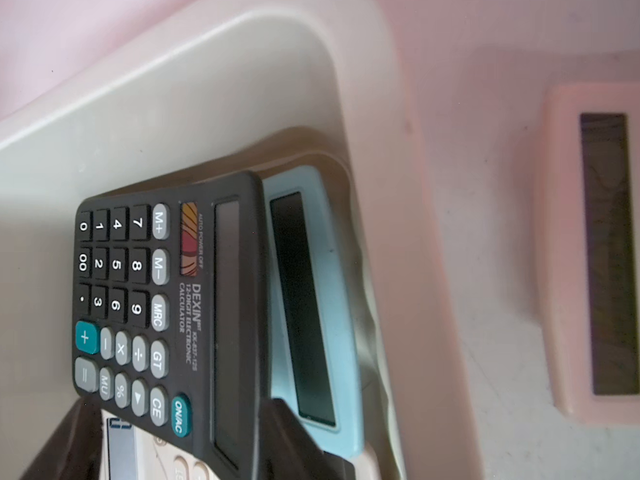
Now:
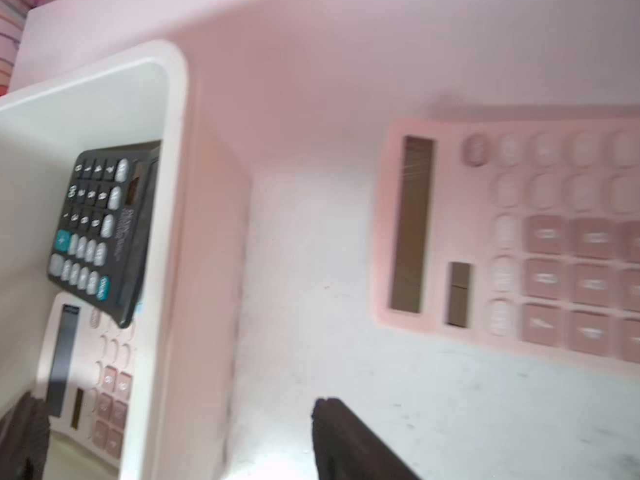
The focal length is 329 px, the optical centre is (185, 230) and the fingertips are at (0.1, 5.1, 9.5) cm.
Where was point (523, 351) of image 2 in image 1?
out of view
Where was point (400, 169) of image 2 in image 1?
[581, 167]
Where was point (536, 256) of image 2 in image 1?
out of view
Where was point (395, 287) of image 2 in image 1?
[595, 356]
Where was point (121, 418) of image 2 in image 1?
out of view
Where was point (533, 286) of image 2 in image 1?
out of view
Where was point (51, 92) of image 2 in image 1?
[24, 134]
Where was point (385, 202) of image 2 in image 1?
[564, 222]
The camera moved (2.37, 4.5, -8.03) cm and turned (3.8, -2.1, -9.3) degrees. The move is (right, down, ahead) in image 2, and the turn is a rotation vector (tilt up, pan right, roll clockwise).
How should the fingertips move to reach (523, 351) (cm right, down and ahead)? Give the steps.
Match in image 1: out of view, so can't triangulate
Depth ≈ 17.2 cm
Right of the camera ≈ 17.8 cm
Down from the camera ≈ 5.9 cm
Offset = (right, down, depth) - fingertips = (17.8, 5.9, 17.2) - (0.1, 5.1, 9.5) = (17.7, 0.8, 7.7) cm
Between the fingers? no
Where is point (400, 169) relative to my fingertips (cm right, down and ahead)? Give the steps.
Match in image 1: (581, 167)
Lens distortion: small
With the camera's turn undone = (581, 167) rotated by (-3.8, 2.1, 9.3) degrees = (614, 255)
Parallax in x = 614 - 400 = 214 px
Pixels from centre = 614 - 185 = 429 px
Depth = (focal length · move right - pixels from centre · move ahead) / parallax = (329 · 2.37 - 429 · (-8.03)) / 214 = (779.73 - (-3444.87)) / 214 = 4224.6 / 214 = 19.7 cm
Right of the camera ≈ 12.9 cm
Down from the camera ≈ -3.4 cm
Offset = (right, down, depth) - fingertips = (12.9, -3.4, 19.7) - (0.1, 5.1, 9.5) = (12.8, -8.5, 10.2) cm
Between the fingers? no
